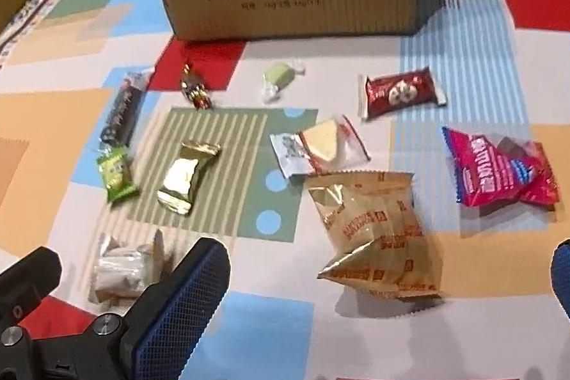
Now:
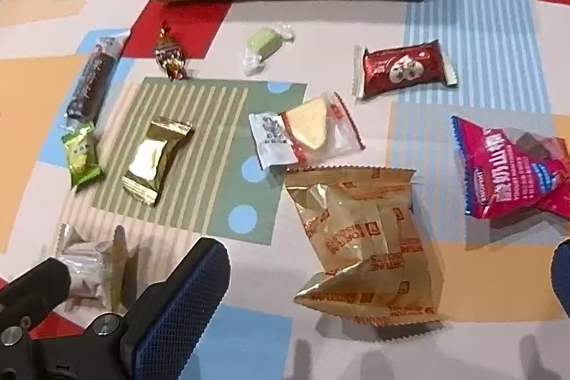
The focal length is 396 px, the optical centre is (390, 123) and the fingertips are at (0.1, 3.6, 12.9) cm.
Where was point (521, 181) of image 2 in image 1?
[501, 174]
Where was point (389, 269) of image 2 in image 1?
[395, 248]
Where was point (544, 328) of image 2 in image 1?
[533, 301]
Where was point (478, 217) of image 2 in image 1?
[468, 205]
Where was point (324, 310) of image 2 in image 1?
[343, 283]
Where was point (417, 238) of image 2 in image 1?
[418, 225]
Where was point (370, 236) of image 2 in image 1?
[379, 221]
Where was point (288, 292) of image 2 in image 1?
[310, 277]
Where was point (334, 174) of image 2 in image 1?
[346, 177]
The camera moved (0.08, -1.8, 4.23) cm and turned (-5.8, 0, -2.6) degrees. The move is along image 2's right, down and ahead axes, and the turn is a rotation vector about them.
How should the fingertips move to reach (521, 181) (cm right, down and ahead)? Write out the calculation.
In image 1: (501, 174)
Lens distortion: small
Without the rotation = (501, 174) rotated by (5.8, 0, 2.6) degrees = (499, 139)
Shift in y = 139 - 181 = -42 px
Pixels from centre = 139 - 123 = 16 px
Depth = (focal length × move down - pixels from centre × move ahead) / shift = (396 × (-1.8) - 16 × 4.23) / (-42) = (-712.8 - 67.68) / (-42) = -780.48 / (-42) = 18.6 cm
Right of the camera ≈ 6.4 cm
Down from the camera ≈ 2.9 cm
From the fingertips = (right, down, depth) - fingertips = (6.4, 2.9, 18.6) - (0.1, 3.6, 12.9) = (6.3, -0.7, 5.7) cm
Between the fingers? no
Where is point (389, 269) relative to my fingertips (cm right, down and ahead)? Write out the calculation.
In image 1: (395, 248)
Lens distortion: small
Without the rotation = (395, 248) rotated by (5.8, 0, 2.6) degrees = (390, 205)
Shift in y = 205 - 269 = -64 px
Pixels from centre = 205 - 123 = 82 px
Depth = (focal length × move down - pixels from centre × move ahead) / shift = (396 × (-1.8) - 82 × 4.23) / (-64) = (-712.8 - 346.86) / (-64) = -1059.66 / (-64) = 16.6 cm
Right of the camera ≈ -0.1 cm
Down from the camera ≈ 6.4 cm
From the fingertips = (right, down, depth) - fingertips = (-0.1, 6.4, 16.6) - (0.1, 3.6, 12.9) = (-0.2, 2.8, 3.7) cm
Between the fingers? no
